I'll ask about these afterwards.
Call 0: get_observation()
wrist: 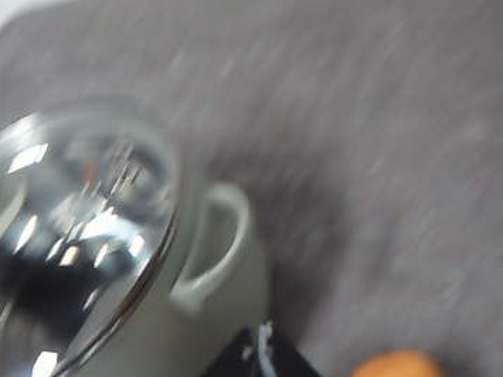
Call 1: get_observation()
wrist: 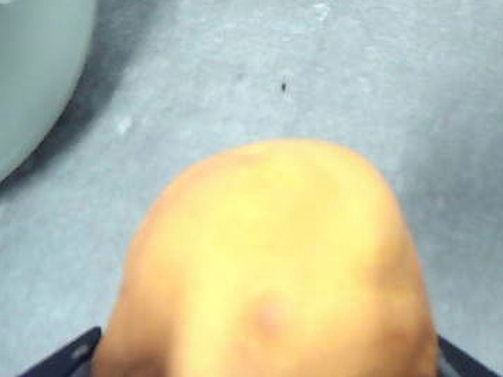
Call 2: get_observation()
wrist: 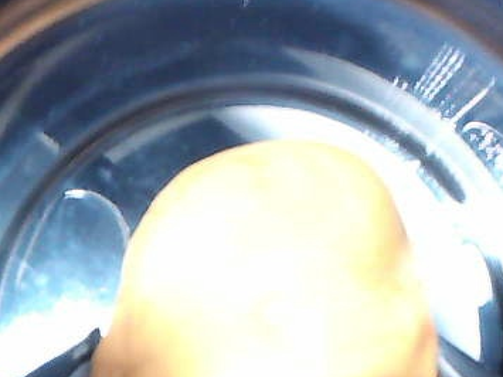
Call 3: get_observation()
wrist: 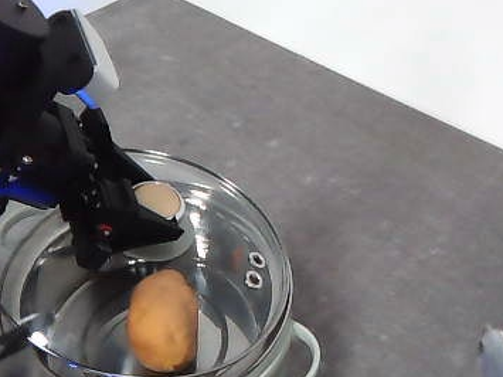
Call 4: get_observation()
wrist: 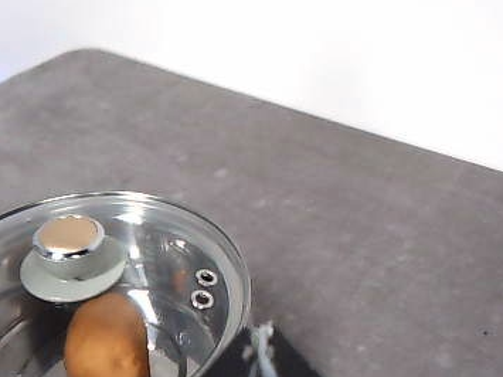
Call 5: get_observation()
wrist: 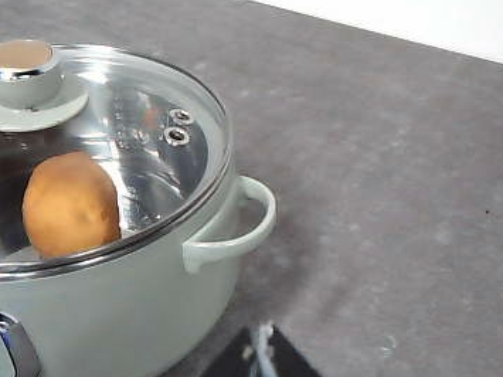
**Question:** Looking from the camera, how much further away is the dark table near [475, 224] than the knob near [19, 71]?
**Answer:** about 0.189 meters

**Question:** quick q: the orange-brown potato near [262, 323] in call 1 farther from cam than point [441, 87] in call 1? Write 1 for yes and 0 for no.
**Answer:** 0

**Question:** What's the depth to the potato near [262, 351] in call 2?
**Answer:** about 0.092 meters

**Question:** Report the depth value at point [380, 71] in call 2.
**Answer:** about 0.162 meters

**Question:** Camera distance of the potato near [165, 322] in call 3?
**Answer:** about 0.527 meters

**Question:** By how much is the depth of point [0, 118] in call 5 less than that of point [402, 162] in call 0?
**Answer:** 0.109 meters

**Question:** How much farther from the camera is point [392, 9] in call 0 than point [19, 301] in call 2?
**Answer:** 0.433 meters

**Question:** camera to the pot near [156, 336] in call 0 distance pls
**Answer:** about 0.328 meters

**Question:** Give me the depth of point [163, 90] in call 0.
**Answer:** about 0.699 meters

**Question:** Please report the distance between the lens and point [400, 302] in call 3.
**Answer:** about 0.682 meters

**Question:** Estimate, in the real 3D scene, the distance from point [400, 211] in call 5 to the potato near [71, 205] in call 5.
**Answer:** about 0.292 meters

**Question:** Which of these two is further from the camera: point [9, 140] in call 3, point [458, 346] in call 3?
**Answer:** point [458, 346] in call 3

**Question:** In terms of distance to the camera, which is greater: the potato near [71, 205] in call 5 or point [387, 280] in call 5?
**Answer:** point [387, 280] in call 5

